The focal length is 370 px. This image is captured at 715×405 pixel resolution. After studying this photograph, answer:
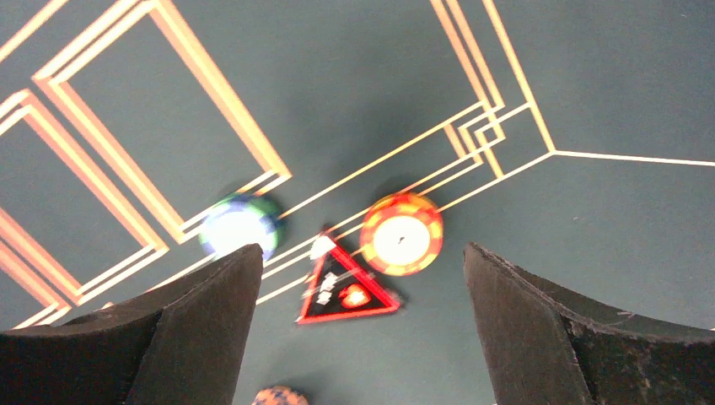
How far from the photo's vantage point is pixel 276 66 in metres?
0.17

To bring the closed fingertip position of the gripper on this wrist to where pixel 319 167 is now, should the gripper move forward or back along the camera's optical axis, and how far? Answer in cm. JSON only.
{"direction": "forward", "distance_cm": 4.3}

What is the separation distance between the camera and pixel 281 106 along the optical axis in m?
0.18

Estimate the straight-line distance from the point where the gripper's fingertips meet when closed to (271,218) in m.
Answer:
0.07

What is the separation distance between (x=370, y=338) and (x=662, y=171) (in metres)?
0.18

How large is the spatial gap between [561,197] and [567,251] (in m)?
0.03

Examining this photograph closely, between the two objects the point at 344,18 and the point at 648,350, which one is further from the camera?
the point at 344,18

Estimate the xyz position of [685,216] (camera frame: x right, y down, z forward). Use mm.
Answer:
(167, 5, 188)

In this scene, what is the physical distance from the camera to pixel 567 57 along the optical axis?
0.534 ft

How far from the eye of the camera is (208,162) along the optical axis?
19.3 cm

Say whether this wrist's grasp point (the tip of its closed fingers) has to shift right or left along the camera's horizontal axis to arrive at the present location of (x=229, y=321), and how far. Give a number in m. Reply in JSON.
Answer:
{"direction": "left", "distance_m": 0.040}

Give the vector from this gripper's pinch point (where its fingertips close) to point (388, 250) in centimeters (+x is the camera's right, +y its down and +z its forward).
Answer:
(1.4, -0.4, 4.0)

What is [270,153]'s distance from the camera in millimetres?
189

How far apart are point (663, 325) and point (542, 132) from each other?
121mm

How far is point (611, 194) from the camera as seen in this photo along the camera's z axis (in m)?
0.19

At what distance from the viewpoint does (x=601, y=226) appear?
0.19 meters

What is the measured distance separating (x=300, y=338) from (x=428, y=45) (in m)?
0.19

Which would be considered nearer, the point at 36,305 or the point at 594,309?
the point at 594,309

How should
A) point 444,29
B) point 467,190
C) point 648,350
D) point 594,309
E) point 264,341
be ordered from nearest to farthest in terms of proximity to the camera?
point 648,350 < point 594,309 < point 444,29 < point 467,190 < point 264,341

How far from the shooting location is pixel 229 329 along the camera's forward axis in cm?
11.5

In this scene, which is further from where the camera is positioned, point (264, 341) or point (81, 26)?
point (264, 341)

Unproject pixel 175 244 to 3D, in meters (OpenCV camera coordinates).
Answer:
(-0.111, 0.022, 0.215)

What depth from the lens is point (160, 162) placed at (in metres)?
0.20

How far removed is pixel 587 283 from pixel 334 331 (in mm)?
153

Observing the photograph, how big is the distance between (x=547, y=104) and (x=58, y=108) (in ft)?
0.80

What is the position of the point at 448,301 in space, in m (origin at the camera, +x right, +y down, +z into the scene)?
(0.051, 0.056, 0.219)

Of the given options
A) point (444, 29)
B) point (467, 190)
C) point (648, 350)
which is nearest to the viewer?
point (648, 350)
